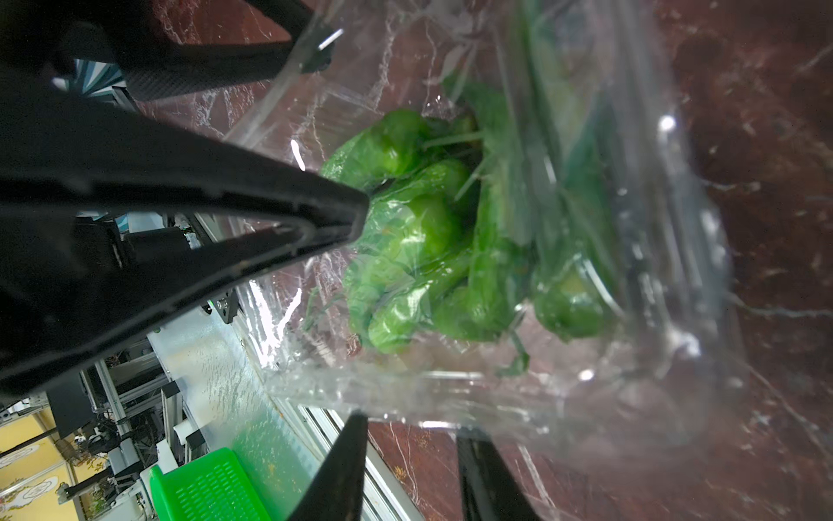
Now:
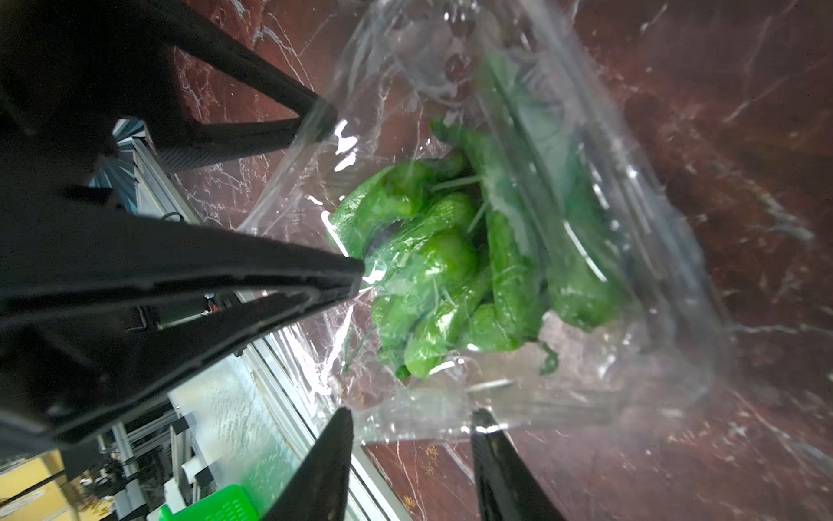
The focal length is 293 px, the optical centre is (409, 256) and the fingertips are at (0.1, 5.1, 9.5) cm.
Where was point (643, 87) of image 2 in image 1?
[703, 27]
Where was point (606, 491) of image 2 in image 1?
[606, 469]
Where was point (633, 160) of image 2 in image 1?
[679, 118]
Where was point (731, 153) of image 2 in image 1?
[801, 109]
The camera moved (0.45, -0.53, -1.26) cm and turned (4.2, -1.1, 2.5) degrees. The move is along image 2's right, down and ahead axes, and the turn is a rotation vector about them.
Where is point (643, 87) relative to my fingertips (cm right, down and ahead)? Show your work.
In image 1: (703, 27)
Lens distortion: small
With the camera's turn undone = (703, 27) rotated by (-4.2, 1.1, -2.5) degrees = (689, 44)
Parallax in x = 689 − 643 = 46 px
Pixels from centre = 689 − 409 = 280 px
Depth = (focal length × move right − pixels from centre × move ahead) ÷ parallax = (293 × 0.45 − 280 × (-1.26)) ÷ 46 = (131.85 − (-352.8)) ÷ 46 = 484.65 ÷ 46 = 10.5 cm
Right of the camera ≈ 8.4 cm
Down from the camera ≈ -5.7 cm
Offset = (right, down, depth) − fingertips = (8.4, -5.7, 10.5) − (0.1, 5.1, 9.5) = (8.3, -10.8, 1.0) cm
Would the fingertips close on that exact spot? no
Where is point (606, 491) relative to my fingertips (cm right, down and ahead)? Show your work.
In image 1: (606, 469)
Lens distortion: small
With the camera's turn undone = (606, 469) rotated by (-4.2, 1.1, -2.5) degrees = (637, 497)
Parallax in x = 637 − 606 = 31 px
Pixels from centre = 637 − 409 = 228 px
Depth = (focal length × move right − pixels from centre × move ahead) ÷ parallax = (293 × 0.45 − 228 × (-1.26)) ÷ 31 = (131.85 − (-287.28)) ÷ 31 = 419.13 ÷ 31 = 13.5 cm
Right of the camera ≈ 9.1 cm
Down from the camera ≈ 10.2 cm
Offset = (right, down, depth) − fingertips = (9.1, 10.2, 13.5) − (0.1, 5.1, 9.5) = (9.0, 5.1, 4.0) cm
Would the fingertips close on that exact spot? no
